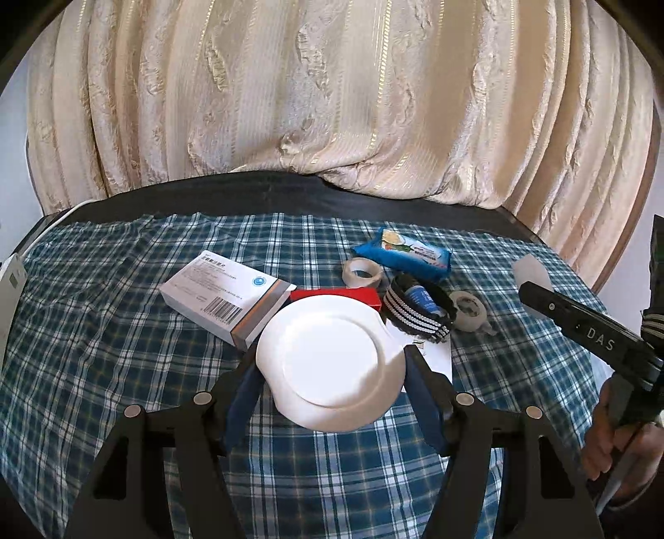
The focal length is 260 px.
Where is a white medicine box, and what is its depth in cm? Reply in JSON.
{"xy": [228, 297], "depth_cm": 18.1}
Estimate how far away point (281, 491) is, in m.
0.104
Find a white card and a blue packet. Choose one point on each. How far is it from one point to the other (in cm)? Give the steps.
White card: pixel (438, 359), depth ≈ 16.9 cm
Blue packet: pixel (405, 253), depth ≈ 25.8 cm
Gap in the image plane ≈ 8.6 cm
Depth gap = 25.8 − 16.9 = 8.9 cm
Straight-line distance = √(gap in the image plane² + depth gap²) = √(8.6² + 8.9²) = 12.4 cm
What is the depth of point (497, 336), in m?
0.212
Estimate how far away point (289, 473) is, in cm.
11.3
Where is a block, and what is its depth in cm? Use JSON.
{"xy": [533, 274], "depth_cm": 17.2}
